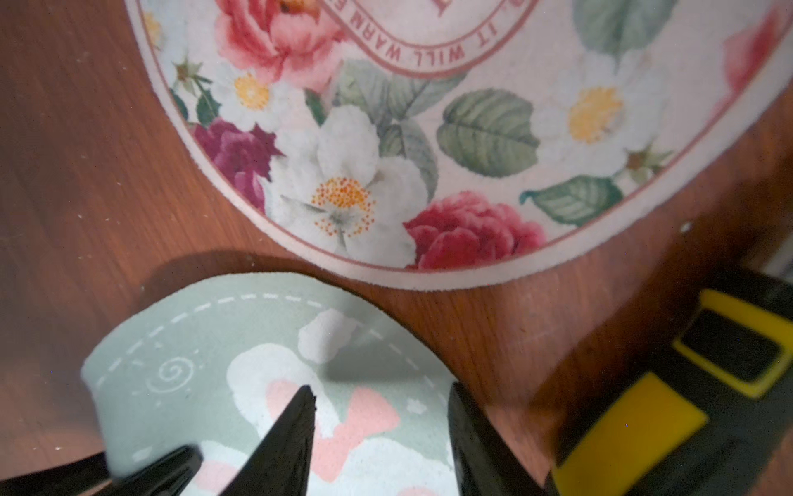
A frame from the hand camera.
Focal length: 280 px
* **finger alignment to the coaster at (x=439, y=143):** Right: 1.5cm, up: 7.7cm
* **axial distance tip to the coaster at (x=439, y=143):** 2.0cm
